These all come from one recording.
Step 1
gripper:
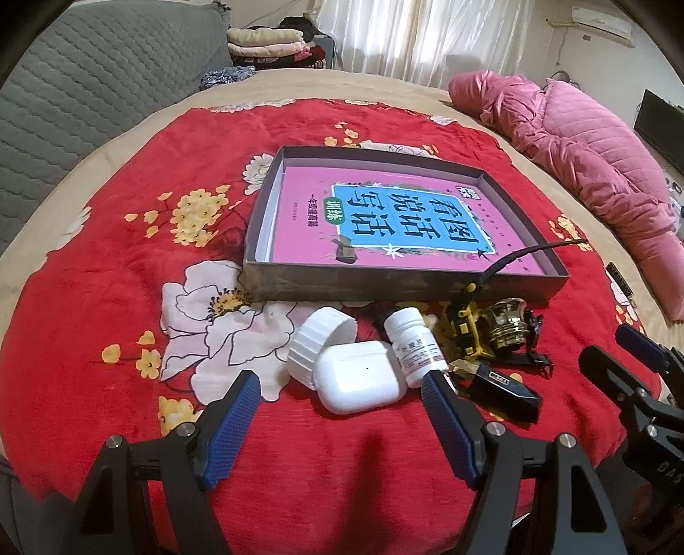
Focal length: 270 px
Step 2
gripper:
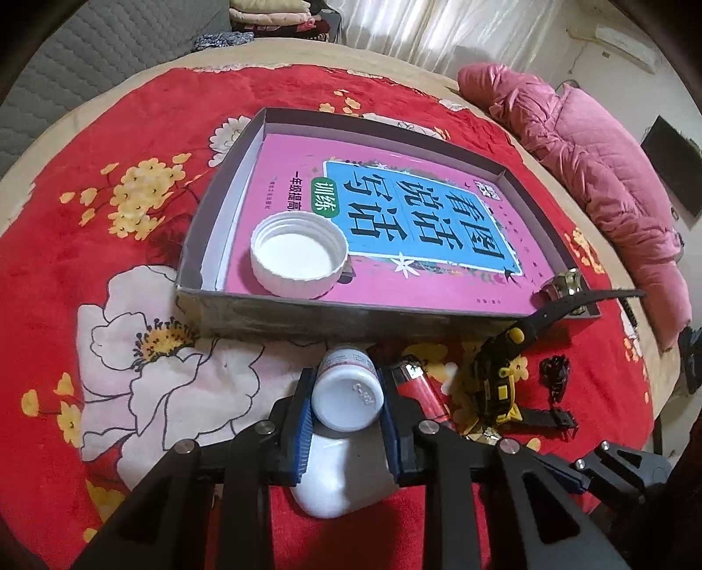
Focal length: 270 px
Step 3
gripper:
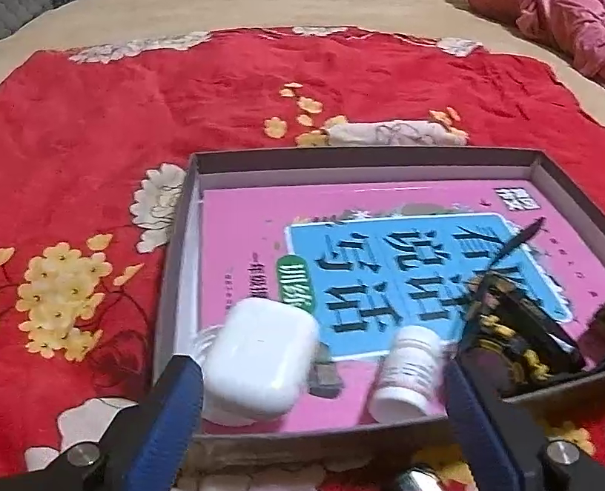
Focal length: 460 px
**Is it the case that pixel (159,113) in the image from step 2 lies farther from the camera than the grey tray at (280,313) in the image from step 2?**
yes

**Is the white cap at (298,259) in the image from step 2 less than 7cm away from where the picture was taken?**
no

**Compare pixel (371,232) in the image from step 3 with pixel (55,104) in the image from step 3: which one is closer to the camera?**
pixel (371,232) in the image from step 3

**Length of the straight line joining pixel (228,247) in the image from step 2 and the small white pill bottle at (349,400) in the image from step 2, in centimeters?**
about 10.7cm

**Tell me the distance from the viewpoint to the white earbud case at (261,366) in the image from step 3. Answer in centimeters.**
about 18.1cm

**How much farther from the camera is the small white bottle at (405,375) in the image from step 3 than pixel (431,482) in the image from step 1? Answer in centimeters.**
7.5cm

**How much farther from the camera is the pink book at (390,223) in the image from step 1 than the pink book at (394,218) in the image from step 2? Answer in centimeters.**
7.8cm

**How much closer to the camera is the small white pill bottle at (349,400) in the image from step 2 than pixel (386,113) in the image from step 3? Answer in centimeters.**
35.7cm

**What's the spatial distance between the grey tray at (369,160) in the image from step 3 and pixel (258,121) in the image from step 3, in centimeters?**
about 11.9cm

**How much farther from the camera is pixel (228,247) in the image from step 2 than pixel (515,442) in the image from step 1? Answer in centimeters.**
8.3cm

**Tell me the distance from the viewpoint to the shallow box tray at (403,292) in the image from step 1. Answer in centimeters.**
about 20.1cm

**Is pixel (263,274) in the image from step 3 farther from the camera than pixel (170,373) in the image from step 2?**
yes

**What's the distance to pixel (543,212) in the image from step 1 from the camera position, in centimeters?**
about 38.3cm

